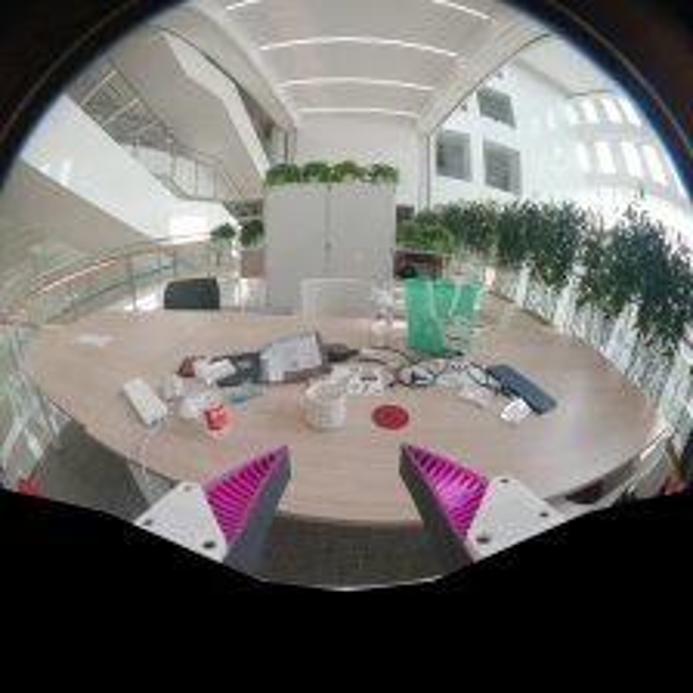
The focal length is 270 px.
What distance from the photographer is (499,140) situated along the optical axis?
13.563 ft

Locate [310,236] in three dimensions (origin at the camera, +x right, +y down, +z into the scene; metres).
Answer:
(-0.431, -1.251, 2.933)

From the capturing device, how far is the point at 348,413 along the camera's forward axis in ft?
2.07

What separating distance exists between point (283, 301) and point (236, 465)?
9.707 feet

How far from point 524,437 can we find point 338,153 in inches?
299.78

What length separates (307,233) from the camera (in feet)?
9.57

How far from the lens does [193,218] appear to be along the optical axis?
3.86 m

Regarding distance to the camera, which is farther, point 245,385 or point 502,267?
point 502,267

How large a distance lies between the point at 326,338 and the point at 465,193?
6377mm

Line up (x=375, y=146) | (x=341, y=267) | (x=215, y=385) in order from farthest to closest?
(x=375, y=146) > (x=341, y=267) > (x=215, y=385)

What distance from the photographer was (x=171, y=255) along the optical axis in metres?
3.99

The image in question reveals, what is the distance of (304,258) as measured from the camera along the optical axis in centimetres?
304.0

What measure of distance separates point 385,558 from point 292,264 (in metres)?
2.99

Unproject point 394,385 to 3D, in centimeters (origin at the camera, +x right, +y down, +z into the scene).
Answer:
(13.0, 11.3, 75.0)

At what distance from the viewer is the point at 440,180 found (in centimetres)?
549.0

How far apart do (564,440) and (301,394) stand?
0.72 meters

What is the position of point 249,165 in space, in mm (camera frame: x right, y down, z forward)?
(-2312, -4184, 4946)

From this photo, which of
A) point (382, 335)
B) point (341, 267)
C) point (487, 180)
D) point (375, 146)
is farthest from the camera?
point (375, 146)

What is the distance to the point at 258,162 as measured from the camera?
5127mm

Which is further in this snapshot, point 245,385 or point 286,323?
point 286,323

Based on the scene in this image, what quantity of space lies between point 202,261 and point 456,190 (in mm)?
6037

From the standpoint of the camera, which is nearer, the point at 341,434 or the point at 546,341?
the point at 341,434

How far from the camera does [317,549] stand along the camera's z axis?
2.904ft
